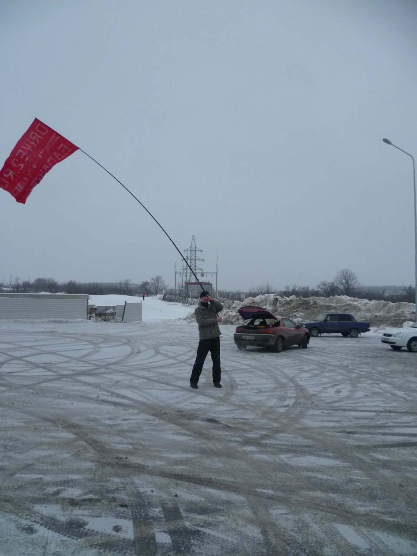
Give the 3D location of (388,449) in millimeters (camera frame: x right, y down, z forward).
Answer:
(2302, 2196, 5348)

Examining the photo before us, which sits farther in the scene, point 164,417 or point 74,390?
point 74,390

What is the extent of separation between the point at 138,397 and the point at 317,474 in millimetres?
4197

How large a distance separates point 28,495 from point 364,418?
5161 mm

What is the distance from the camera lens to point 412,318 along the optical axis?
3103 cm

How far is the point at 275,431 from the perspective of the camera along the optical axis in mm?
6004

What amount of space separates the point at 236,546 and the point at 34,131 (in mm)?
11077

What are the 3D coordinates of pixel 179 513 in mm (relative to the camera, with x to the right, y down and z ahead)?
(-250, 2038, 3609)

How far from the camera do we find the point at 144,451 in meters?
5.04

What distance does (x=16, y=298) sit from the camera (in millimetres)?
29328

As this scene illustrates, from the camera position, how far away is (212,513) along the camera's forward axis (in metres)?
3.63

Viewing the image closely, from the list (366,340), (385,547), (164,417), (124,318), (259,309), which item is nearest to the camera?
(385,547)

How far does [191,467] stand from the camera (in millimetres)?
4621

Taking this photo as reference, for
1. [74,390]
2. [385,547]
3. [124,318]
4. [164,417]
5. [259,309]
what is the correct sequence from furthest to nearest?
[124,318] → [259,309] → [74,390] → [164,417] → [385,547]

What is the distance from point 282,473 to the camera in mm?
4516

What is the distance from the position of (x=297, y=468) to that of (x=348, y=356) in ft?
36.9

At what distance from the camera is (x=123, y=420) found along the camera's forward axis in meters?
6.36

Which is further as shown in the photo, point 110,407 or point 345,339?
point 345,339

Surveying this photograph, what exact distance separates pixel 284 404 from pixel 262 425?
1508 millimetres

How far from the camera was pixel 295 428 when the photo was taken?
6184mm

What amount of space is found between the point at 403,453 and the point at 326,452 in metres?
0.96

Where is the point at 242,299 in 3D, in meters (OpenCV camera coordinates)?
(3.88, 2.53, 48.12)

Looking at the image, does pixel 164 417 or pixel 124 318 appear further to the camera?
pixel 124 318
